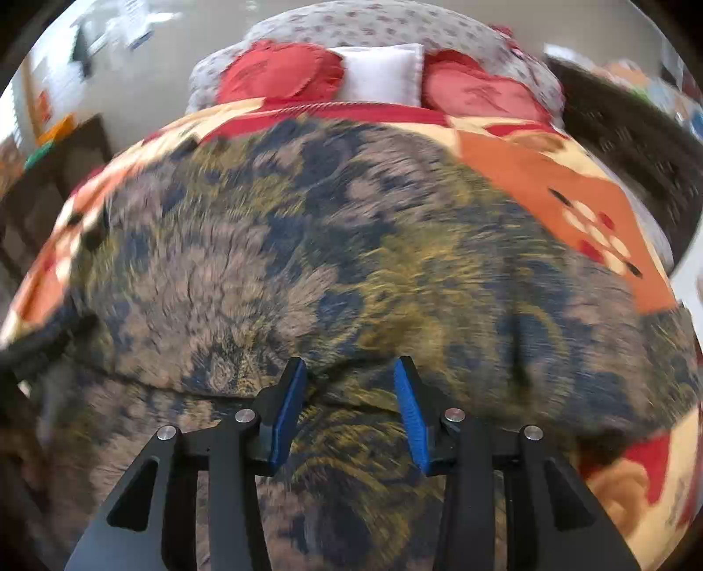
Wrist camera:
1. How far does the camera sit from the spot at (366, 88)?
roughly 53.2 cm
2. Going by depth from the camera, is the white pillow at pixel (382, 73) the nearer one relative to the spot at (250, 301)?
nope
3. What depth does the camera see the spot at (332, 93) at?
roughly 50.1 cm
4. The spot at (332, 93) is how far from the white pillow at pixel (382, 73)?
roughly 16.7 cm
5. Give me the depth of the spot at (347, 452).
roughly 11.0 cm
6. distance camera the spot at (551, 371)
roughly 9.7 cm
